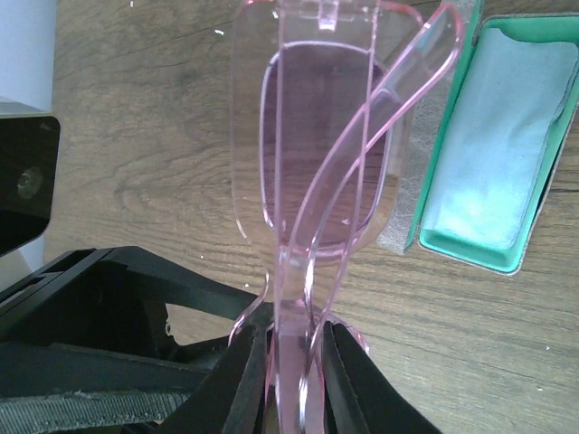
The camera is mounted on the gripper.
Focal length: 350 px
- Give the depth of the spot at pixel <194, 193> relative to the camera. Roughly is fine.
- It's about 16 in away.
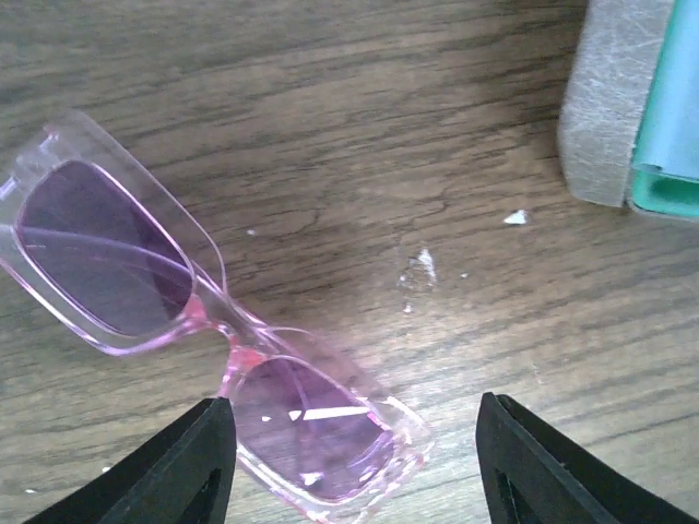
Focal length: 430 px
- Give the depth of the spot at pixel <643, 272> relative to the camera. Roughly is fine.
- It's about 6 in away.
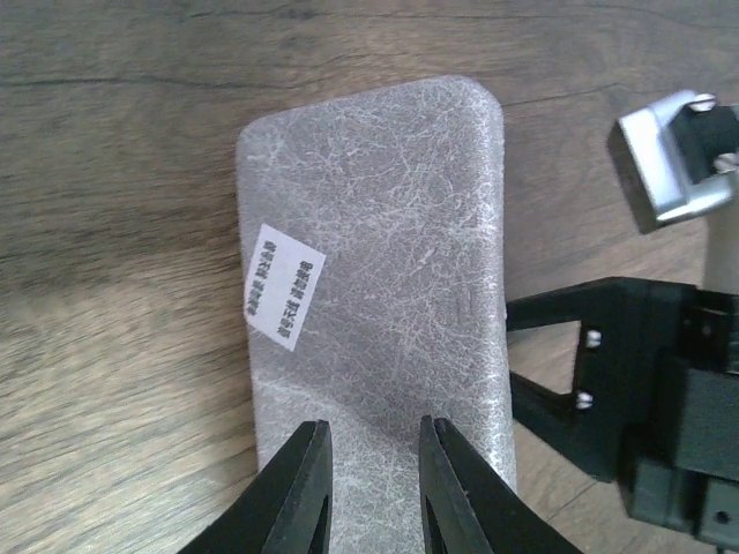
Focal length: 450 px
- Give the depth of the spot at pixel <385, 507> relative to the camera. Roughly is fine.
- It's about 4 in away.
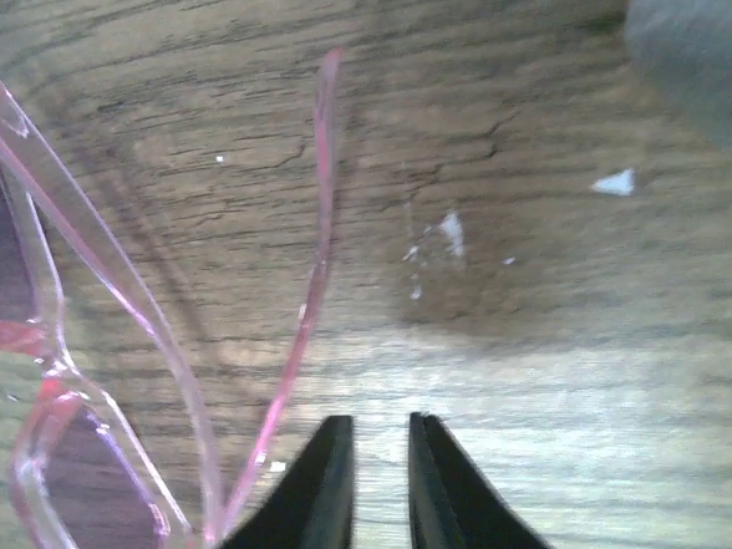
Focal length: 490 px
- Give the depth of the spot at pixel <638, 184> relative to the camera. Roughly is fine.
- It's about 4 in away.
